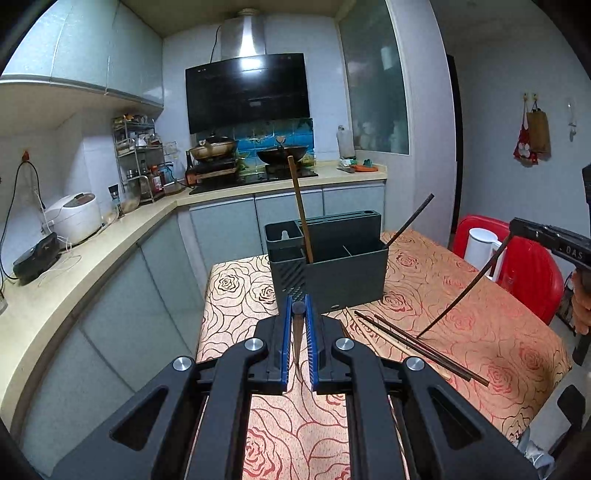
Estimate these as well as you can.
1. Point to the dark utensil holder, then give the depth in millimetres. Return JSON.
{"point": [332, 270], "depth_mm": 374}
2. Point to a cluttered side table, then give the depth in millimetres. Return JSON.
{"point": null, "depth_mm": null}
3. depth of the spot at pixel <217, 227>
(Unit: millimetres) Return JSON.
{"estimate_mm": 1200}
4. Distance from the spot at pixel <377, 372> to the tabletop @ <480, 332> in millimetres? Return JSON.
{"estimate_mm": 400}
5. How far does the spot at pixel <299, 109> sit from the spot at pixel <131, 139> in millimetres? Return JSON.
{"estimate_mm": 1121}
